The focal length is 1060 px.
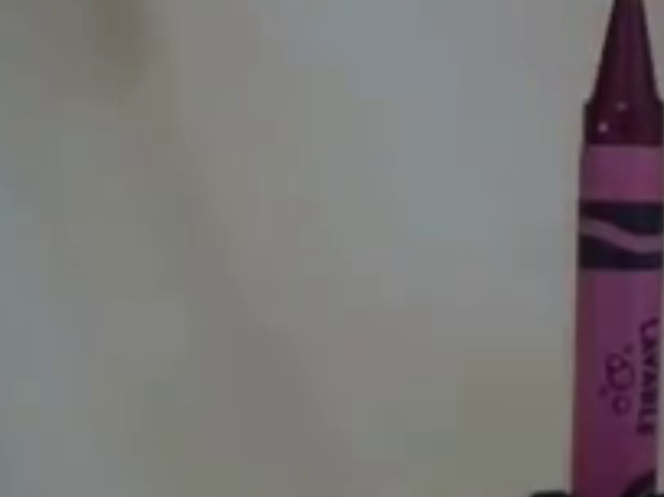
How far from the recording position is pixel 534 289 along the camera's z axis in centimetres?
20.7

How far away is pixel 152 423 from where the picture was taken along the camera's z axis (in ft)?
0.748

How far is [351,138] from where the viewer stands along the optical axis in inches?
8.63

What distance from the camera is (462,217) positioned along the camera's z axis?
212 millimetres

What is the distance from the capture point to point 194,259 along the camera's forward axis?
0.745ft

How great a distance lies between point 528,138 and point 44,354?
11.0 centimetres

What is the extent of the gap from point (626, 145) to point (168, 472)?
0.520ft

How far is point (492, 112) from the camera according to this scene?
0.212m

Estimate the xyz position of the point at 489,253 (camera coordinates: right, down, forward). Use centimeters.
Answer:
(3.1, 0.1, 21.0)

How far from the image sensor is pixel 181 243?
0.228 metres

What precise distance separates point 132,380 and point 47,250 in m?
0.033

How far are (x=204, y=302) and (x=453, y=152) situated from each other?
0.196ft

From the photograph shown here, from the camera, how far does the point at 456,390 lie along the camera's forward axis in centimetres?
21.1

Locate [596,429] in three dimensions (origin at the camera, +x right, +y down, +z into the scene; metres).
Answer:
(0.024, 0.016, 0.093)

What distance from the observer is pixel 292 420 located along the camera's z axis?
22.0cm

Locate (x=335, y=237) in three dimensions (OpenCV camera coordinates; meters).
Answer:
(0.001, -0.002, 0.219)

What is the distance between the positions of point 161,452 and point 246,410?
0.067ft
